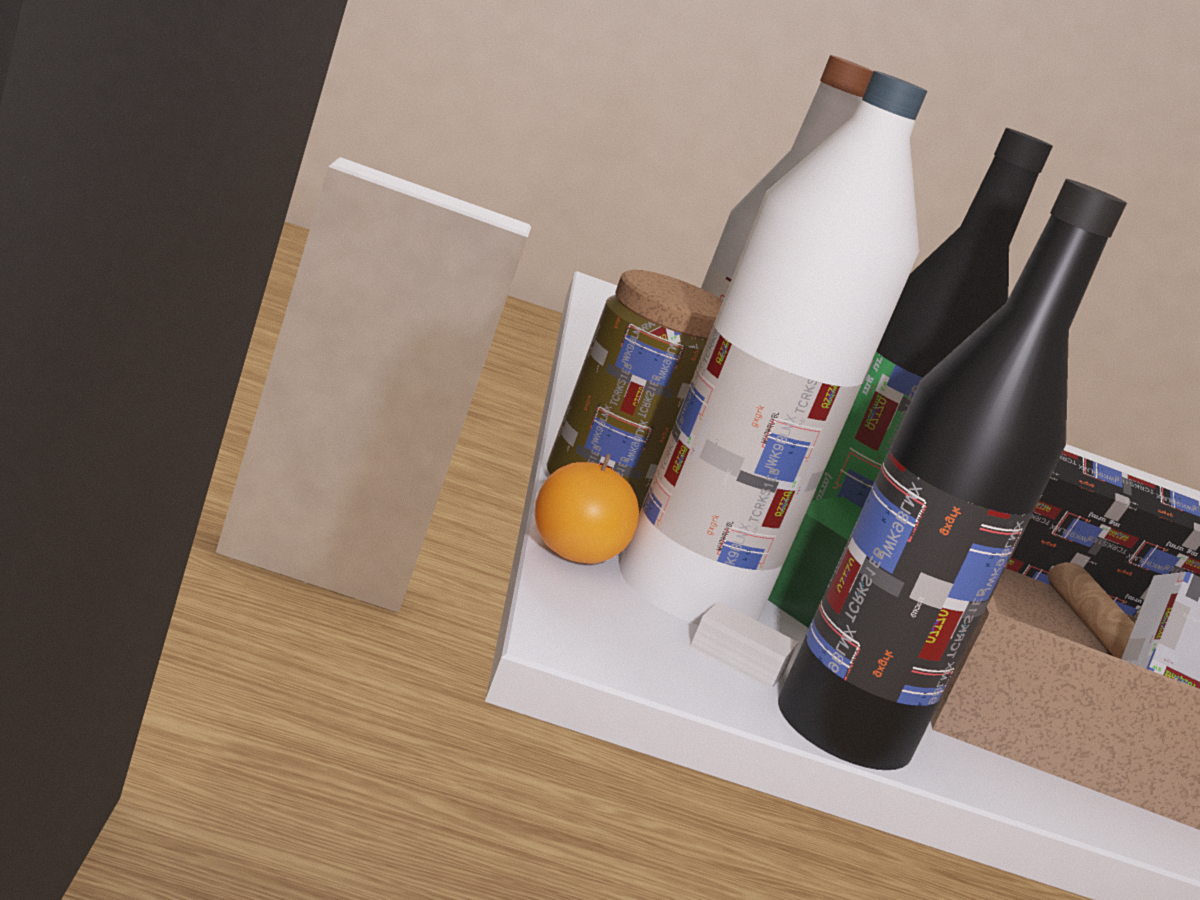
Can you tell how far the bottle seen at (948,508) is from the camera (mm)?
Answer: around 729 mm
Can you tell how far the block seen at (744,644) is from the camera (mm)?
Answer: around 822 mm
Can you tell how far the jar is from the camera (mm)?
Answer: around 930 mm
Looking at the picture, what's the actual width of the block seen at (744,644) (mm)?
Answer: around 30 mm
Tell me how wide the bottle seen at (948,508) is. (in mm)
Answer: around 74 mm
Can u tell how long the block seen at (744,644) is
(in mm)
Answer: around 51 mm
Please give distance of the bottle seen at (948,508) from the jar seen at (635,376). (in mm)
Answer: around 258 mm
How much length does the bottle seen at (948,508) have (mm)?
Answer: around 303 mm
